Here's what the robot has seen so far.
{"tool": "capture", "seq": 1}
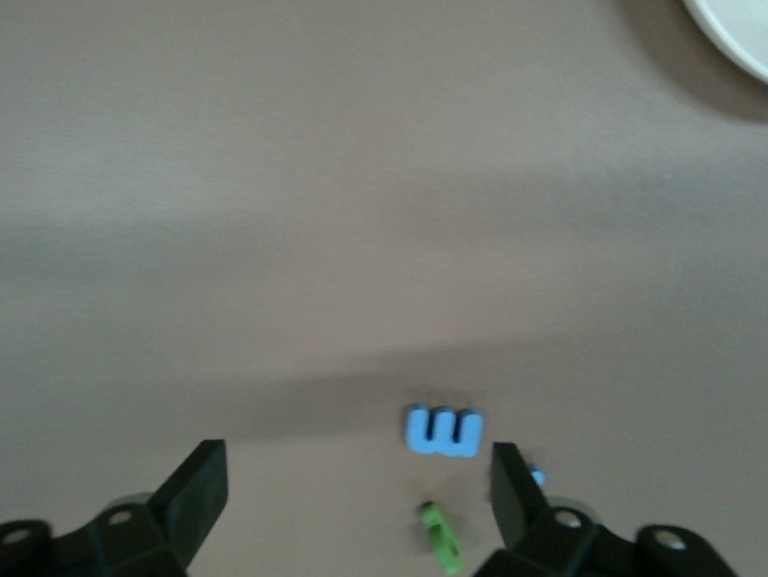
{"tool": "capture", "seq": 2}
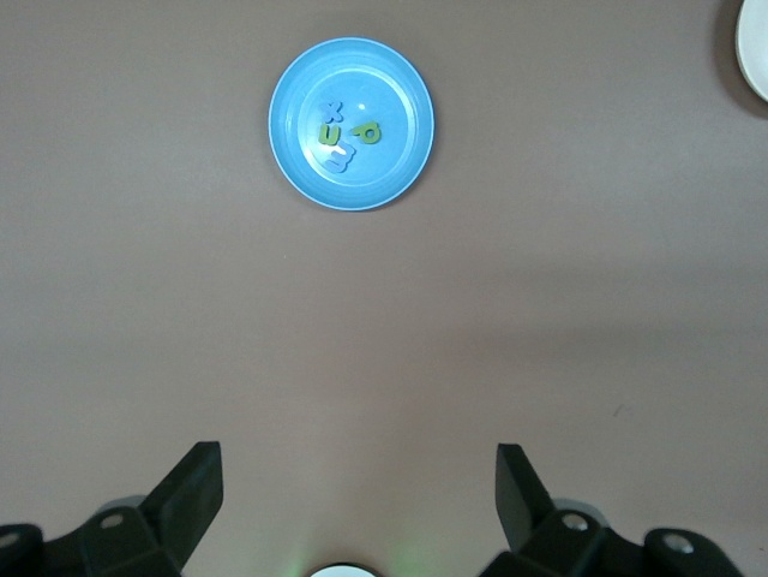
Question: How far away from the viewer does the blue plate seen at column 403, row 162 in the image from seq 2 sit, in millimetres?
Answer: approximately 576 mm

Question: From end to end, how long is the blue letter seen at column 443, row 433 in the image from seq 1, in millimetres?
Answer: approximately 39 mm

